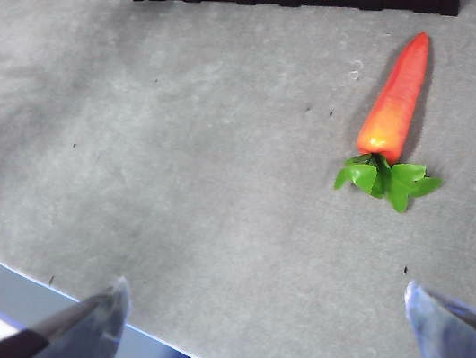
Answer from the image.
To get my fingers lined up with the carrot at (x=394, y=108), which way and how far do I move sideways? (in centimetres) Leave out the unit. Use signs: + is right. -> +10.4
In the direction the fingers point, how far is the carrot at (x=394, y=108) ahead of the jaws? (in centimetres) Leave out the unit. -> 23.4
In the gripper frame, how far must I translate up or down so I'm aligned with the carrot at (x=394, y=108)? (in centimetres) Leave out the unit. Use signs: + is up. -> +3.2
